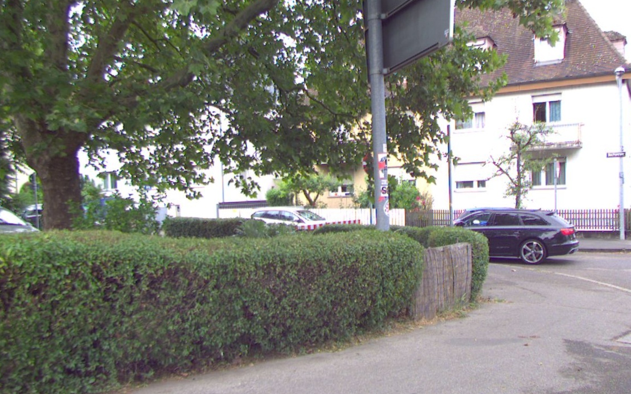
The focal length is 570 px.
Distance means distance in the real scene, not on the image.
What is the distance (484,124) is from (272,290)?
25.0m

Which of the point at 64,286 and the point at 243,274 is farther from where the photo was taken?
the point at 243,274

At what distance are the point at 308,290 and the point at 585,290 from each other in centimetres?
623

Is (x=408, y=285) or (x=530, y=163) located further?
(x=530, y=163)

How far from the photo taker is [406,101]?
9306mm

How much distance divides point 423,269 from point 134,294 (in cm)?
378

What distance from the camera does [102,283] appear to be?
3805 millimetres

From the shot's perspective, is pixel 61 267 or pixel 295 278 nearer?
pixel 61 267

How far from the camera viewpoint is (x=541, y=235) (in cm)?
1490

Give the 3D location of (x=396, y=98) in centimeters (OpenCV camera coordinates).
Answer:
(145, -167, 1005)

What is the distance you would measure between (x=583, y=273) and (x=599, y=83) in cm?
1509

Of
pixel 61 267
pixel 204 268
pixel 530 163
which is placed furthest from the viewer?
pixel 530 163

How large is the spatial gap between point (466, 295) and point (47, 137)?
6860 millimetres

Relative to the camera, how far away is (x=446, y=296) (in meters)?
7.16

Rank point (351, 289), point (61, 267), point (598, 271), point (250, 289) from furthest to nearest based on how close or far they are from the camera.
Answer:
1. point (598, 271)
2. point (351, 289)
3. point (250, 289)
4. point (61, 267)

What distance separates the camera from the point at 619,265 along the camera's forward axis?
13989 millimetres

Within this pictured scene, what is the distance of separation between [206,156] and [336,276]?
7566 mm

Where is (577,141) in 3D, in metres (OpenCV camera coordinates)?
(11.37, -2.32, 24.23)

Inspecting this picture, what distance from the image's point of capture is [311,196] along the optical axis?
32.7 meters

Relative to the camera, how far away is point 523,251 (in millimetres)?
15173

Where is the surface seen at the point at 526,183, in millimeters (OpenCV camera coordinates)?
(9067, -545, 24009)

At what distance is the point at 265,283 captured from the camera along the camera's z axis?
4.73m

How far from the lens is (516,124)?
23020 millimetres
